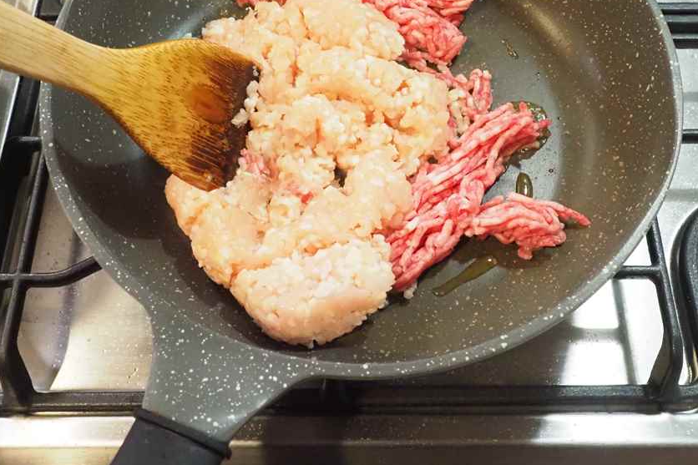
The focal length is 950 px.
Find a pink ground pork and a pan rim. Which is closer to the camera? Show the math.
Pink ground pork: at (430, 45), depth ≈ 46.3 cm
Pan rim: at (410, 366), depth ≈ 33.5 cm
Comparison: 33.5 < 46.3
Closer to the camera: pan rim
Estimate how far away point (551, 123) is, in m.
0.45
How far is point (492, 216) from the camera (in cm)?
40.5
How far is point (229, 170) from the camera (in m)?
0.42
